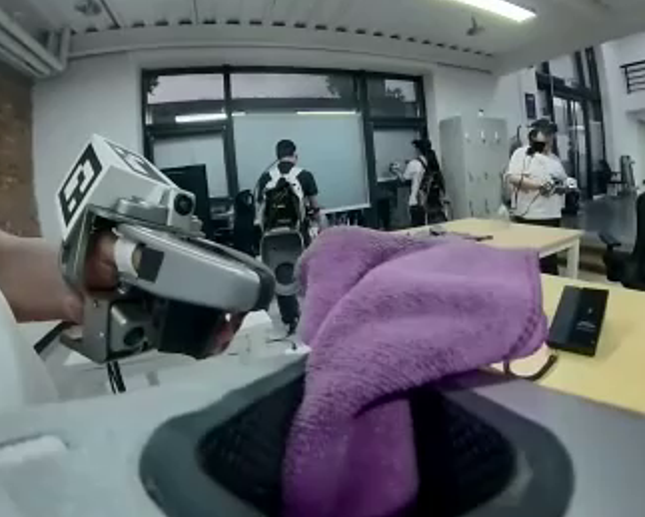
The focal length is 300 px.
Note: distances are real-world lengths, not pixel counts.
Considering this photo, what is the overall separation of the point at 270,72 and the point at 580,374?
11.928ft

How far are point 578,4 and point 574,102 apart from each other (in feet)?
13.334

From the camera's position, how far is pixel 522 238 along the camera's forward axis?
1.425 metres

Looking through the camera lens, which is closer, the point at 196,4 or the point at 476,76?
the point at 196,4

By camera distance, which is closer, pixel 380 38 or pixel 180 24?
pixel 180 24

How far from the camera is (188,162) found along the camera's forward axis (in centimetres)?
302.7

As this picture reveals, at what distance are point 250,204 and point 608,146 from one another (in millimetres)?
7599

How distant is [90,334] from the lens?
18.9 centimetres

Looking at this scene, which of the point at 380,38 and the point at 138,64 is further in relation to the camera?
the point at 380,38

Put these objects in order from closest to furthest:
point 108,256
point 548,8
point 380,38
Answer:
point 108,256, point 548,8, point 380,38

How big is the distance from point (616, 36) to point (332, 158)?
3.616 metres

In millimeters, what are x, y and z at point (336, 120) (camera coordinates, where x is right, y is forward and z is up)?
(144, 3376, 1635)

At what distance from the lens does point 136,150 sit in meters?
2.624

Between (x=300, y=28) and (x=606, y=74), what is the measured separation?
703.1 cm

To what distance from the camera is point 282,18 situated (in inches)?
96.64

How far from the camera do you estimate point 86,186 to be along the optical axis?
0.578ft

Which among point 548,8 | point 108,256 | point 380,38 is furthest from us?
point 380,38

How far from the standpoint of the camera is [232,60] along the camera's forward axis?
109.85 inches

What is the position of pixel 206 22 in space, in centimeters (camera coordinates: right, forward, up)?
(-119.6, 237.3, 222.6)

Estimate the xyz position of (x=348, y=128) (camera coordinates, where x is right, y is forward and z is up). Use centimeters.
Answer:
(29.4, 344.1, 156.4)

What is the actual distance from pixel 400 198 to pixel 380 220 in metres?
0.408

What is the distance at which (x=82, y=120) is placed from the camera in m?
2.390

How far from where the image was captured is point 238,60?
2815 mm
